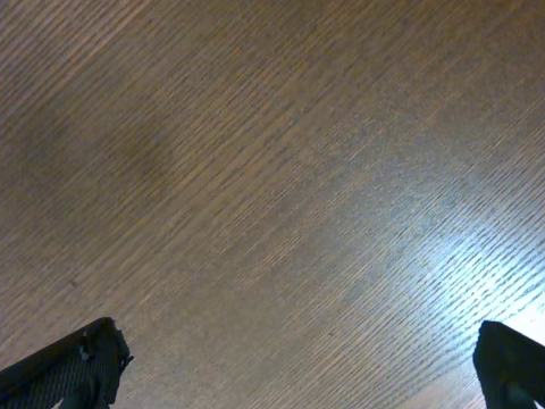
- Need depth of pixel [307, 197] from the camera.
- Its depth is about 19.8 cm.
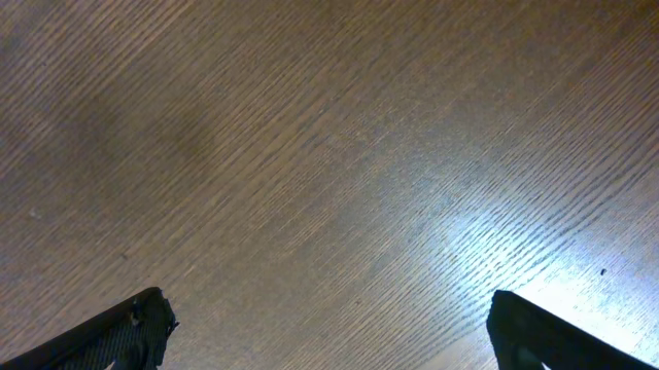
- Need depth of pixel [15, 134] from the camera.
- Its depth is about 17.5 cm.
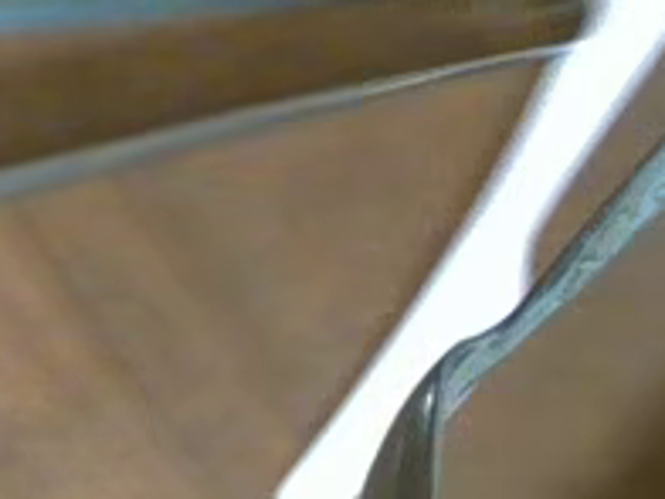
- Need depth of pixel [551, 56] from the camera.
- Its depth is about 27.4 cm.
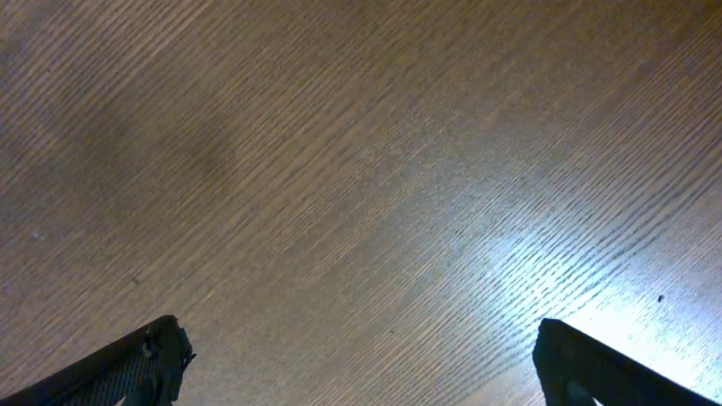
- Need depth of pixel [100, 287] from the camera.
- Its depth is about 18.7 cm.
